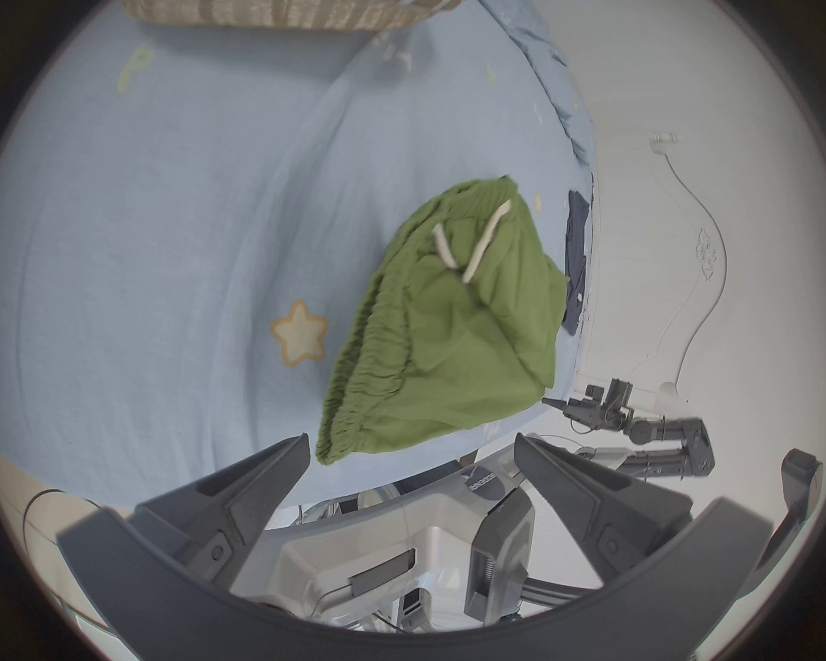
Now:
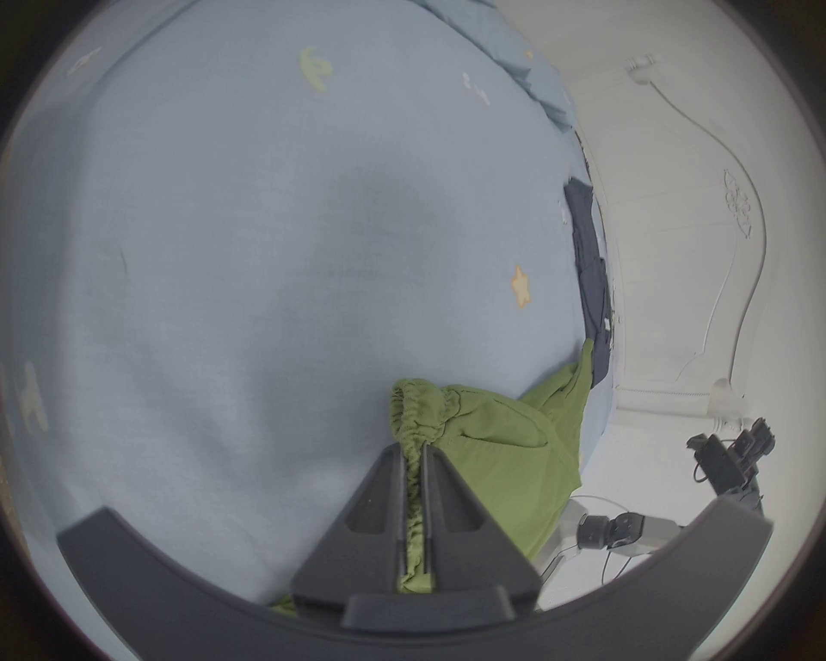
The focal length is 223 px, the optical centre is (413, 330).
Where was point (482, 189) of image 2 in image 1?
[531, 154]
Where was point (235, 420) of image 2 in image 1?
[468, 142]
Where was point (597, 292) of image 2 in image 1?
[576, 267]
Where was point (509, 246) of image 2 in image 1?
[536, 182]
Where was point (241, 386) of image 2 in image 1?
[472, 137]
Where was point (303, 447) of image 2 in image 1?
[479, 167]
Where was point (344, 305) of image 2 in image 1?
[495, 146]
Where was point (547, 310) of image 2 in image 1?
[547, 230]
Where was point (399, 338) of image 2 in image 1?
[503, 168]
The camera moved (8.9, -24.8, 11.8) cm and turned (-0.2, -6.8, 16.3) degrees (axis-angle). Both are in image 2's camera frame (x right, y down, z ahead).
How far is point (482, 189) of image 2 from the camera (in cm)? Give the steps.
In image 1: (531, 154)
Lens distortion: too large to triangulate
Depth by eye ≈ 16.0 cm
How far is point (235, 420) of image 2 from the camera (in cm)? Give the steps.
In image 1: (468, 142)
Lens distortion: too large to triangulate
Depth by eye ≈ 6.7 cm
